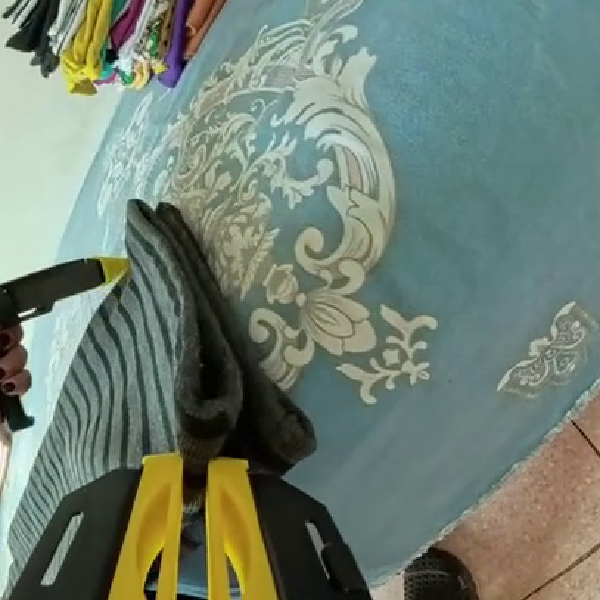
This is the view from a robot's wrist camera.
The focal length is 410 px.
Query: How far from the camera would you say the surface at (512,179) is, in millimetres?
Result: 241 millimetres
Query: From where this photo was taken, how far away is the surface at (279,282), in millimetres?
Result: 277 millimetres
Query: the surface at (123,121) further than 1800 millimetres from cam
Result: no
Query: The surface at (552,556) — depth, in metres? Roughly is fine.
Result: 0.58 metres
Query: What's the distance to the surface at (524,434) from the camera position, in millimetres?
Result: 400 millimetres
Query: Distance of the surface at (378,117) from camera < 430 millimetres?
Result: yes
